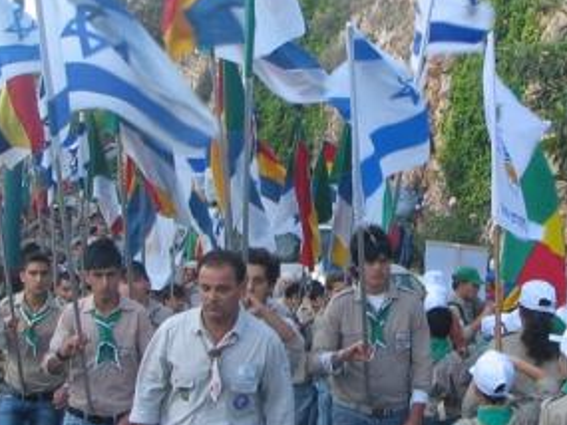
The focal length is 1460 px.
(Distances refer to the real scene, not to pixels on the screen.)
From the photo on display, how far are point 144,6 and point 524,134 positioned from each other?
128ft

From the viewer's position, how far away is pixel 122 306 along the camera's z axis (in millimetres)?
8469

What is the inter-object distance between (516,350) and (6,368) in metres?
3.26

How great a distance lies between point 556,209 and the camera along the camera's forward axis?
9.47 metres

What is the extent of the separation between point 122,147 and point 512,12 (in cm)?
1784

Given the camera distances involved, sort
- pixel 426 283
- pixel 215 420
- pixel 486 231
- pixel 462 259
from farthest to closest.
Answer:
pixel 486 231, pixel 462 259, pixel 426 283, pixel 215 420

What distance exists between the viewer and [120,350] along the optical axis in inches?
326

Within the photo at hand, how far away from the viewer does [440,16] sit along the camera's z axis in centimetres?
1243

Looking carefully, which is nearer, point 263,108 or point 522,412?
point 522,412

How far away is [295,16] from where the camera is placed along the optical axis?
28.3 feet

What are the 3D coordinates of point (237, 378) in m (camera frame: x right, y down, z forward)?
(-0.21, 0.77, 6.78)

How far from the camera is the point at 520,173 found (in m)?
8.89

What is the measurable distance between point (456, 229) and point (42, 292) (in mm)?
14848

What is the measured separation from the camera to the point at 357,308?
848cm

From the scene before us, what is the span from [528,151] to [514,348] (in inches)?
49.9

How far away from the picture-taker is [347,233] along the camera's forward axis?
12.2m

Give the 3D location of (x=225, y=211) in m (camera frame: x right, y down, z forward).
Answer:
(-0.34, -0.01, 8.77)

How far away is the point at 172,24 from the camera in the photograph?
8.67 meters

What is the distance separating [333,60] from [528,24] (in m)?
10.3

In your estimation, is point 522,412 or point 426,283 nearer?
point 522,412

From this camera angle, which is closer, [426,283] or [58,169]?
[58,169]

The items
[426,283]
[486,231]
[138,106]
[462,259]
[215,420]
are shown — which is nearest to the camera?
[215,420]

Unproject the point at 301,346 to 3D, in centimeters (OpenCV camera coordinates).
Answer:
(12, 87, 952)
